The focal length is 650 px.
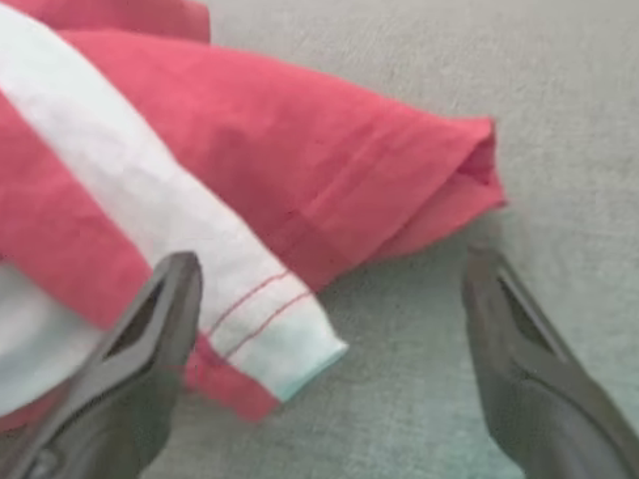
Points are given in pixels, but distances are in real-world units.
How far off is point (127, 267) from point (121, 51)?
0.054 meters

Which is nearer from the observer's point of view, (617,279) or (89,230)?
(89,230)

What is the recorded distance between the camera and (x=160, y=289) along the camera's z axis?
3.88 inches

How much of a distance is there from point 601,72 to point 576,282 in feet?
0.351

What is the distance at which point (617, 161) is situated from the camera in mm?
184

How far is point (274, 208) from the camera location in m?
0.137

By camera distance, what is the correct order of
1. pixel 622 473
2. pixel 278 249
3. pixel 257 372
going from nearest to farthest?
pixel 622 473 → pixel 257 372 → pixel 278 249

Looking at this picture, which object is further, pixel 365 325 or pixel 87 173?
pixel 365 325

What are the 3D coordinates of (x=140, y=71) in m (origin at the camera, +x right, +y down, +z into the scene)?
(-0.039, -0.037, 0.141)

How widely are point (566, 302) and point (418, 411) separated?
1.76 inches

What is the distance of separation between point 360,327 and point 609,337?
0.055 meters

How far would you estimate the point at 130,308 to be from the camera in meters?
0.096

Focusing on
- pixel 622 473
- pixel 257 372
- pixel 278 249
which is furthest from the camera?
pixel 278 249

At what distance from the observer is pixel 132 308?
95 millimetres

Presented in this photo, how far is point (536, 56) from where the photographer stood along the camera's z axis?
23.9 centimetres

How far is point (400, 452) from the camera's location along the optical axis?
128 mm

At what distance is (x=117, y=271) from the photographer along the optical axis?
0.121m

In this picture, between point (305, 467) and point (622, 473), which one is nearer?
point (622, 473)

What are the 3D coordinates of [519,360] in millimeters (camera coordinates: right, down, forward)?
(25, 15, 83)

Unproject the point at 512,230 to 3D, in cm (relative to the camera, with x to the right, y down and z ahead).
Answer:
(5.0, -0.2, 16.7)

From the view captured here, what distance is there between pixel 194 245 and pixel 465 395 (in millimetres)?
64

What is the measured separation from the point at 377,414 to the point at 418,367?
1.4 cm

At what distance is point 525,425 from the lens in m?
0.081
